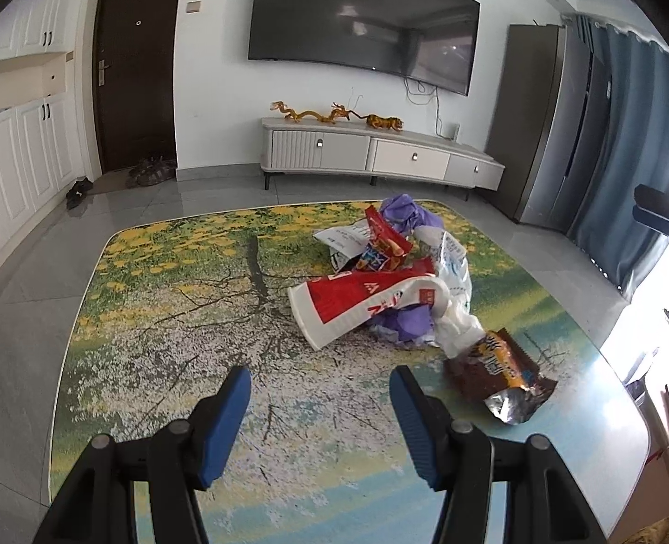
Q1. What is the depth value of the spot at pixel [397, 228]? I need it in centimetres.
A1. 33.1 centimetres.

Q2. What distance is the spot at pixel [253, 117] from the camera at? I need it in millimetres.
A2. 1587 millimetres.

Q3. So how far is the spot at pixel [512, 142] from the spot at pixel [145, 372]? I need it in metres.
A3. 2.510 metres.

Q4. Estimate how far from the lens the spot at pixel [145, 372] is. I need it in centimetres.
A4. 18.0 centimetres.

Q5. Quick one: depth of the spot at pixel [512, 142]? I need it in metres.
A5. 1.780 metres.

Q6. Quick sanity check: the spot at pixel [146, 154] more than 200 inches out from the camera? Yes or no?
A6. No.

